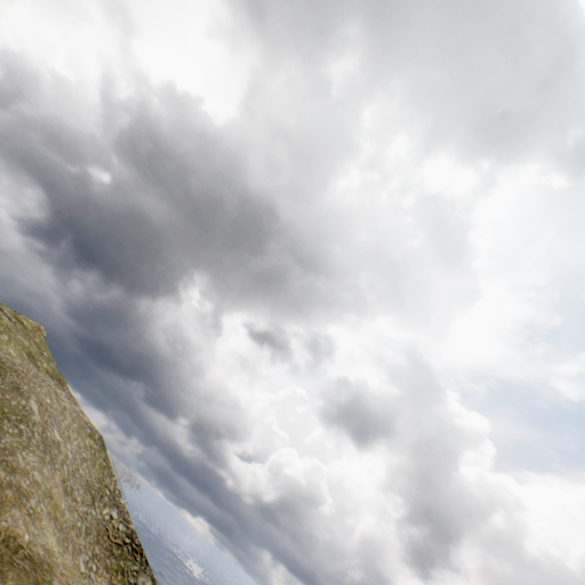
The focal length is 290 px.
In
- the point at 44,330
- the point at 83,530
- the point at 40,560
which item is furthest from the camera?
the point at 44,330

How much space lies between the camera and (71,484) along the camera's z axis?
30391mm

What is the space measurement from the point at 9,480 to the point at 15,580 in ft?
25.8

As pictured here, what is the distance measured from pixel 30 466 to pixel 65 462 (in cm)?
898

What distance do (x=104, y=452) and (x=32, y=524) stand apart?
26.6 metres

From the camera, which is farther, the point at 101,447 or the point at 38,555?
the point at 101,447

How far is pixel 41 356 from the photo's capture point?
49.9m

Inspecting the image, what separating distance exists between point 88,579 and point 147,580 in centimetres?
873

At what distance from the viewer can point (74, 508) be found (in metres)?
29.4

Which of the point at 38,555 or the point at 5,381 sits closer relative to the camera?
the point at 38,555

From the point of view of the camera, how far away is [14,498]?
63.7ft

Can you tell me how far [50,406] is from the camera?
3241 cm

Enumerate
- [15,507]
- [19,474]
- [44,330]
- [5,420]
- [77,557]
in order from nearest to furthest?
[15,507] < [19,474] < [5,420] < [77,557] < [44,330]

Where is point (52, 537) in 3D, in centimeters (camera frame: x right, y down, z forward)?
(-1657, 1695, 2020)

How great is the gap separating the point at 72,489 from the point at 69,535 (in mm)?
5153

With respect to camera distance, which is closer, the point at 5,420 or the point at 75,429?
the point at 5,420

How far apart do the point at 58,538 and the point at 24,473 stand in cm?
610

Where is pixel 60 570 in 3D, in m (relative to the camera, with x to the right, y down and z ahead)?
(-14.19, 17.04, 17.91)

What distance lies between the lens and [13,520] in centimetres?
1773

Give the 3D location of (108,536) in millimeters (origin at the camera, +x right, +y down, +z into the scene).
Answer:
(-20740, 27431, 32938)

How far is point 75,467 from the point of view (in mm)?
32844

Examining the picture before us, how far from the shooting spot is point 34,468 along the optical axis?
23.5 m

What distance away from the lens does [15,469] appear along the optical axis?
21.5 metres
